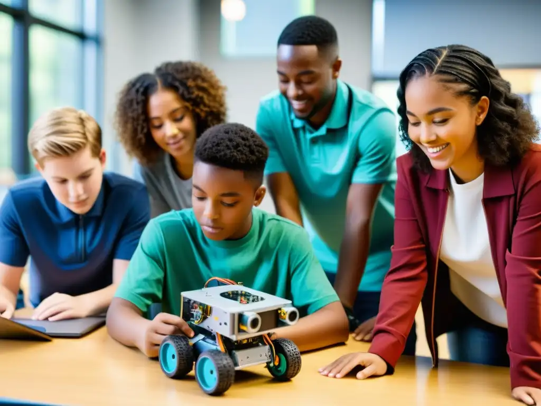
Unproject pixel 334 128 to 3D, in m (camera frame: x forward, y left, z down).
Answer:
(1.92, -0.20, -0.24)

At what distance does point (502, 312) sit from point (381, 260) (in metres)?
0.64

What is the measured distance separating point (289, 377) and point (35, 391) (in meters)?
0.49

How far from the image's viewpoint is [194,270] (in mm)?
1503

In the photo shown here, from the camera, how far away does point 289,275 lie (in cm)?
154

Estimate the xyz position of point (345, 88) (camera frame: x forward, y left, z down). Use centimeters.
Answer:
(197, -25, -38)

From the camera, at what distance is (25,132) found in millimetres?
4379

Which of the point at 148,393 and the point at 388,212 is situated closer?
the point at 148,393

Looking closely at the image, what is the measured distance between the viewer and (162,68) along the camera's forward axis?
212cm

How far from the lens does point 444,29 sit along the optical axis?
5352 mm

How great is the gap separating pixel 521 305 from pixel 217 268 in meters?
0.69

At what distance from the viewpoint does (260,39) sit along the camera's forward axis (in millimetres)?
5844

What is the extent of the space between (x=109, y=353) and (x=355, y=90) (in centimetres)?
113

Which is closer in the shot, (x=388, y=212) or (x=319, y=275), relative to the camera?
(x=319, y=275)

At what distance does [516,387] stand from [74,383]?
0.87 meters

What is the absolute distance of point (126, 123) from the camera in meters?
2.12

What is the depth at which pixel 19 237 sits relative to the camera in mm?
1793

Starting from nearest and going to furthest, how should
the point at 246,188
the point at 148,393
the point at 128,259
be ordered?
the point at 148,393, the point at 246,188, the point at 128,259

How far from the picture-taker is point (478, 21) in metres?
5.29

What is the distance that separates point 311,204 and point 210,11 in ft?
14.1

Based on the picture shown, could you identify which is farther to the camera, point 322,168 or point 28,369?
point 322,168

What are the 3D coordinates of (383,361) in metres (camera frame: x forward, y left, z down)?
(1.32, -0.25, 0.35)

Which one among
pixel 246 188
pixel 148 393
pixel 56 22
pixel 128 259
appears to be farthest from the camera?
pixel 56 22
